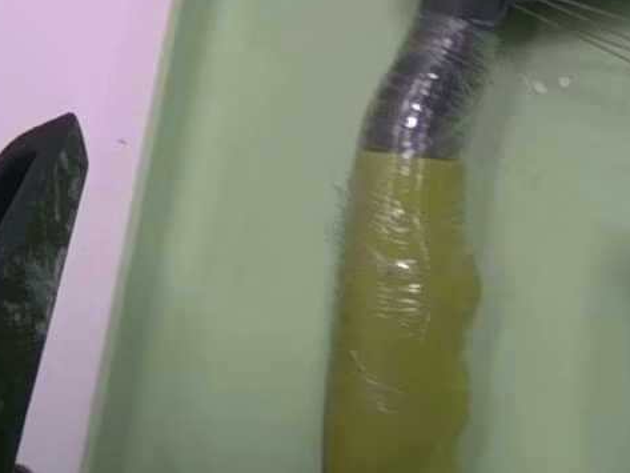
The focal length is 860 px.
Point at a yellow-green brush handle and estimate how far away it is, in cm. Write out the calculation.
Pixel: (406, 264)
Opposite edges: (328, 391), (468, 399)
Apparent size = √((468 - 328)² + (399 - 391)²) = 140 px
Actual size ≈ 2.7 cm
Depth = focal length × actual size / apparent size = 860 × 2.7 / 140 = 16.6 cm
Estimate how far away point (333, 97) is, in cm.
20.7
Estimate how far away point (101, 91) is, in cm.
23.9
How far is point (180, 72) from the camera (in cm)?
22.1
